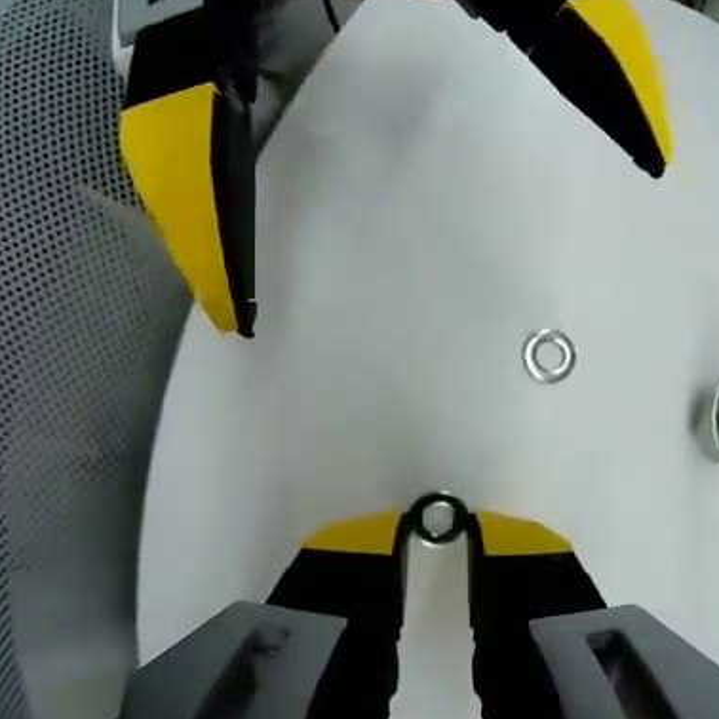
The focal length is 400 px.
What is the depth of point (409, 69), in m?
0.186
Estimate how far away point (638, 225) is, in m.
0.156
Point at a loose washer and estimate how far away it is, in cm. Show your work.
Position in the image: (550, 358)
Opposite edges: (549, 330), (549, 383)
Span in the image = 383 - 330 = 53 px
Real span: about 2.0 cm
Depth = focal length * real span / span in the image = 400 * 2.0 / 53 = 15.1 cm
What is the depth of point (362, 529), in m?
0.094
